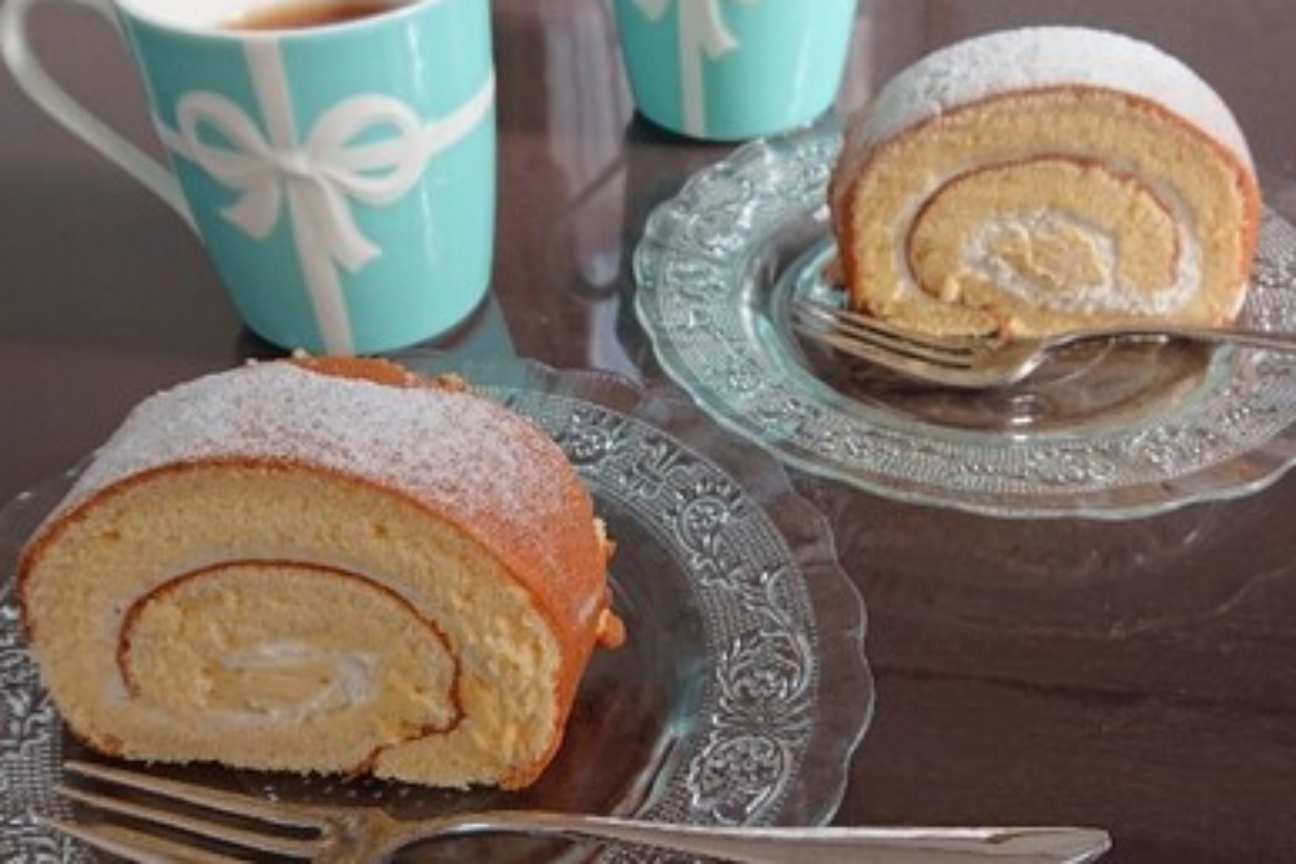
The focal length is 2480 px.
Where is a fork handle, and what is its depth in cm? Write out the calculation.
Location: (848, 852)
Edge pixels: (453, 832), (1103, 852)
Apparent span = √((1103 - 453)² + (852 - 832)²) = 650 px
Real span ≈ 9.9 cm
Distance from the camera = focal length · real span / apparent span = 2480 · 9.9 / 650 = 37.8 cm
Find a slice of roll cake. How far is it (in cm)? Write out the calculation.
Location: (319, 581)
Edge pixels: (18, 574), (607, 594)
Apparent span = √((607 - 18)² + (594 - 574)²) = 589 px
Real span ≈ 9.9 cm
Distance from the camera = focal length · real span / apparent span = 2480 · 9.9 / 589 = 41.7 cm
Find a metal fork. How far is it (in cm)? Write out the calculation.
Location: (366, 842)
Edge pixels: (45, 822), (1100, 852)
Apparent span = √((1100 - 45)² + (852 - 822)²) = 1055 px
Real span ≈ 16.7 cm
Distance from the camera = focal length · real span / apparent span = 2480 · 16.7 / 1055 = 39.3 cm
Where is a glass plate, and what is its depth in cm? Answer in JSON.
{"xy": [1016, 430], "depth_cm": 48.4}
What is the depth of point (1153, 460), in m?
0.47
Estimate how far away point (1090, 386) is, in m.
0.50
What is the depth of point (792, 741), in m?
0.41
